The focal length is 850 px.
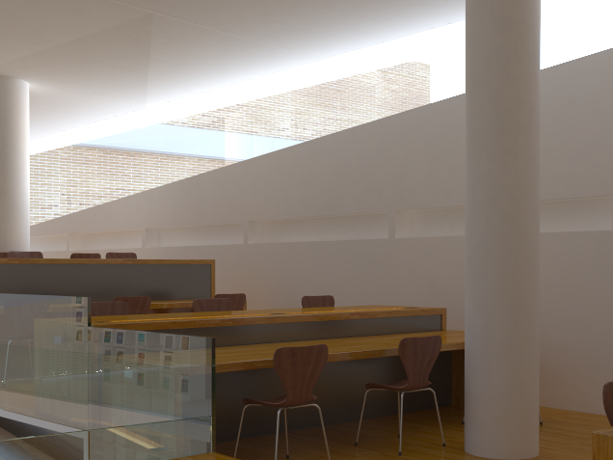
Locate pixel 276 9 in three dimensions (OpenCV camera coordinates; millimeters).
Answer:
(-268, -1893, 7483)

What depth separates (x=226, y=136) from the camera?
10.2 meters

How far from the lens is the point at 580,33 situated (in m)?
6.92

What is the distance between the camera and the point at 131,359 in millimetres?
4470

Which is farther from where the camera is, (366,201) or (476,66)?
(366,201)

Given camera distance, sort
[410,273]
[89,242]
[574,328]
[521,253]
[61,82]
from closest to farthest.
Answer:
[521,253] < [574,328] < [410,273] < [61,82] < [89,242]

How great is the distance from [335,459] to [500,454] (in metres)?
0.95

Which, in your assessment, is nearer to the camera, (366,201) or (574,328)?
(574,328)

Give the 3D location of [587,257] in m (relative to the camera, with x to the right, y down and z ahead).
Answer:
(2.12, 0.22, 6.67)

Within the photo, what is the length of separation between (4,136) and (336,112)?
4257 mm

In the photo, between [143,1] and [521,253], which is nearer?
[521,253]

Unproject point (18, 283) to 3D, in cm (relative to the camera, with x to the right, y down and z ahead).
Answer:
(-256, 47, 743)

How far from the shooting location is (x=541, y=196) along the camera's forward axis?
6.98 meters

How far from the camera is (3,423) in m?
5.91

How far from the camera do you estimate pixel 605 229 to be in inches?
268

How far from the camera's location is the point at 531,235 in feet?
16.6

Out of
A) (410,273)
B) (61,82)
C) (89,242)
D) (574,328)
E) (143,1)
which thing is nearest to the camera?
(574,328)

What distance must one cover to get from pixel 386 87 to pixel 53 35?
3.34 meters

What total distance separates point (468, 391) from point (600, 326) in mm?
1916

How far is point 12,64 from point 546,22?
595 cm

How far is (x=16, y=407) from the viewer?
531 centimetres

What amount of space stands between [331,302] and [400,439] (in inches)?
104

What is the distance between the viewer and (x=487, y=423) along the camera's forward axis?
500cm
